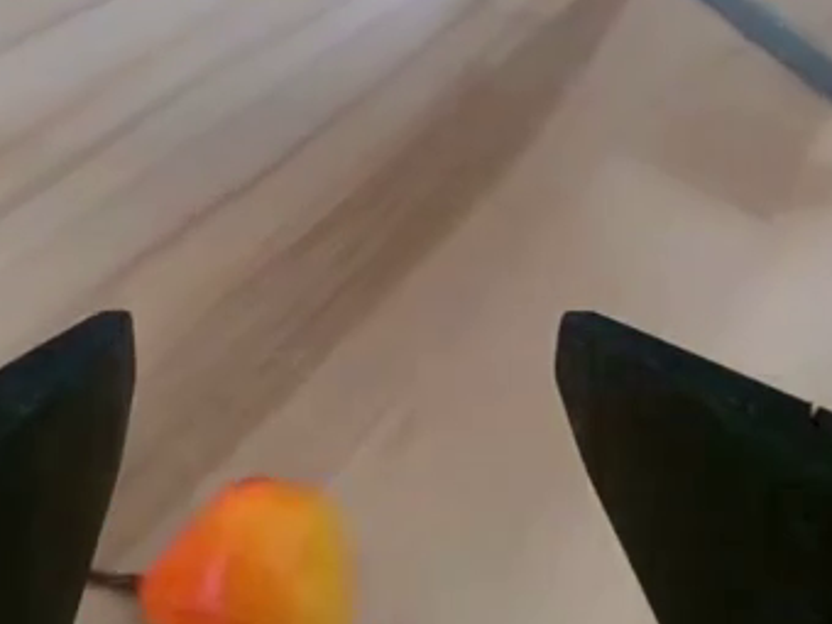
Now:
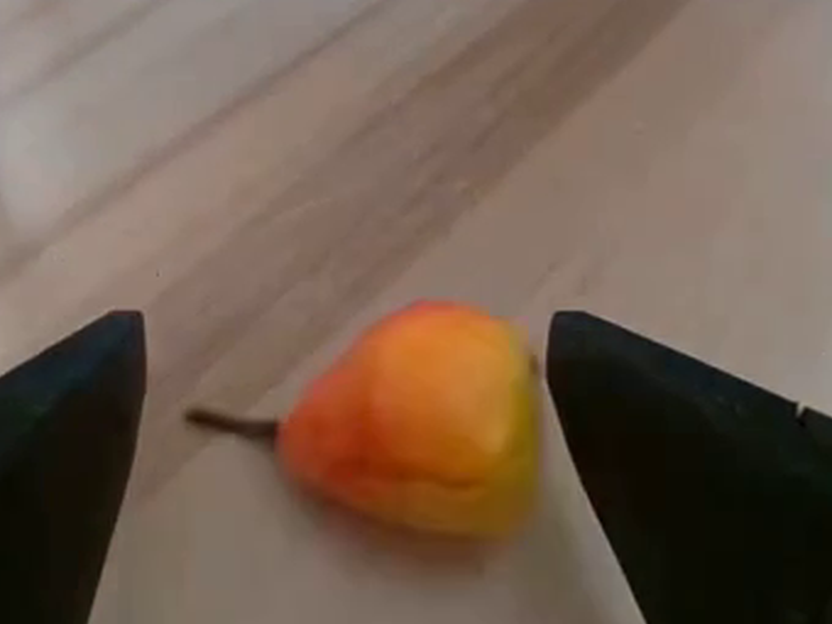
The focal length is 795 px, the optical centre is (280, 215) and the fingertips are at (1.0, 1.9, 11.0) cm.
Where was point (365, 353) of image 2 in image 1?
[205, 524]
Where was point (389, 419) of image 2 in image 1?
[222, 580]
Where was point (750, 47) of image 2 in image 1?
[536, 232]
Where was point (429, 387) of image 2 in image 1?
[253, 554]
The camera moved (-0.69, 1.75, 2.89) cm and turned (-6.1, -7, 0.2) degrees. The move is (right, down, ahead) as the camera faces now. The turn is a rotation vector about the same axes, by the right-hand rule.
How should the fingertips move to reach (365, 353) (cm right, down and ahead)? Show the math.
In image 1: (205, 524)
Lens distortion: small
Without the rotation = (205, 524) rotated by (6.1, 7, -0.2) degrees = (304, 429)
Shift in y = 429 - 353 = 76 px
Pixels from centre = 429 - 215 = 214 px
Depth = (focal length * move down - pixels from centre * move ahead) / shift = (795 * 1.75 - 214 * 2.89) / 76 = (1391.25 - 618.46) / 76 = 772.79 / 76 = 10.2 cm
Right of the camera = (x - centre x) * depth / focal length = (365 - 280) * 10.2 / 795 = 1.1 cm
Down from the camera = (y - centre y) * depth / focal length = (353 - 215) * 10.2 / 795 = 1.8 cm
From the fingertips = (right, down, depth) - fingertips = (1.1, 1.8, 10.2) - (1.0, 1.9, 11.0) = (0.1, -0.1, -0.8) cm
If I closed now, would that point be between the fingertips? yes
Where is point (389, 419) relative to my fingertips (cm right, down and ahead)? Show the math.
In image 1: (222, 580)
Lens distortion: small
Without the rotation = (222, 580) rotated by (6.1, 7, -0.2) degrees = (321, 481)
Shift in x = 321 - 389 = -68 px
Pixels from centre = 321 - 280 = 41 px
Depth = (focal length * move right - pixels from centre * move ahead) / shift = (795 * (-0.69) - 41 * 2.89) / (-68) = (-548.55 - 118.49) / (-68) = -667.04 / (-68) = 9.8 cm
Right of the camera = (x - centre x) * depth / focal length = (389 - 280) * 9.8 / 795 = 1.3 cm
Down from the camera = (y - centre y) * depth / focal length = (419 - 215) * 9.8 / 795 = 2.5 cm
From the fingertips = (right, down, depth) - fingertips = (1.3, 2.5, 9.8) - (1.0, 1.9, 11.0) = (0.3, 0.6, -1.2) cm
If I closed now, would that point be between the fingertips? yes
